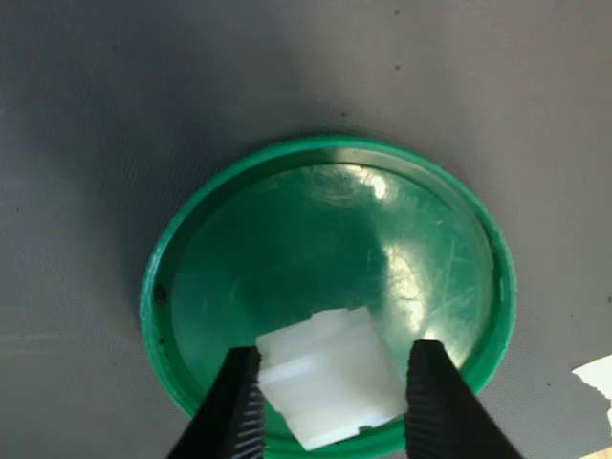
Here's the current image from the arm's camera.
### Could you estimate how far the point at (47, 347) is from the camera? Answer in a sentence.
The range from the camera to the point at (47, 347) is 13.2 cm.

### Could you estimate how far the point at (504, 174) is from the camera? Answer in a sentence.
The range from the camera to the point at (504, 174) is 13.6 cm.

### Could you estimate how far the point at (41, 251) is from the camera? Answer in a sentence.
The range from the camera to the point at (41, 251) is 12.4 cm.

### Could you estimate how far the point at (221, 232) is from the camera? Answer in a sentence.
The range from the camera to the point at (221, 232) is 13.1 cm.

